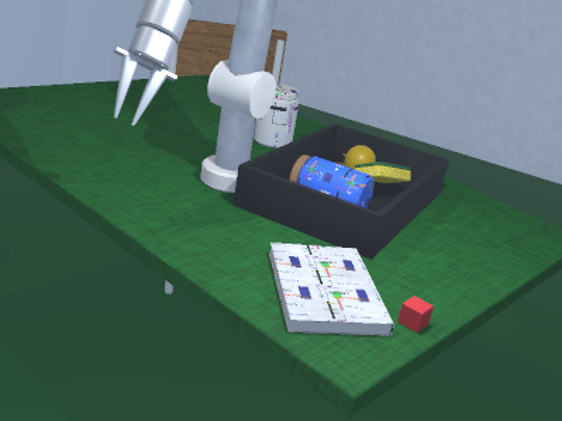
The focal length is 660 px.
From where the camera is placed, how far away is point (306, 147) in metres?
1.288

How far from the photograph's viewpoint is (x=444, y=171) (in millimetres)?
1299

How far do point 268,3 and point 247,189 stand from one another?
307 millimetres

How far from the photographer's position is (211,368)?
1941 mm

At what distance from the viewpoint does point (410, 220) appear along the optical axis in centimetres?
117.7

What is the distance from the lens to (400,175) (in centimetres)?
124.1

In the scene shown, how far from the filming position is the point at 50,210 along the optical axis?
2.668 meters

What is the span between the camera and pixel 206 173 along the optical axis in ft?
3.855

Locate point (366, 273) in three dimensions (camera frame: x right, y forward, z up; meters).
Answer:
(0.124, 0.944, -0.091)

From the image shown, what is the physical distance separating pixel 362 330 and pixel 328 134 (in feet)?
2.028

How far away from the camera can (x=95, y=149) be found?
1.255m

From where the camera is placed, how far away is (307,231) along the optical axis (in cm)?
106.8

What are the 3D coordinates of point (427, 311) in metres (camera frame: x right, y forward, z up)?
(0.192, 0.856, -0.133)

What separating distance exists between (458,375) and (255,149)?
1.134 m

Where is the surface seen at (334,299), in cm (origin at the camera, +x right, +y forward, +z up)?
(7.1, 86.8, -11.7)

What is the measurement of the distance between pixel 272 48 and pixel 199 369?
3.811 feet

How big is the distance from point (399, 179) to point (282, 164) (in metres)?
0.226
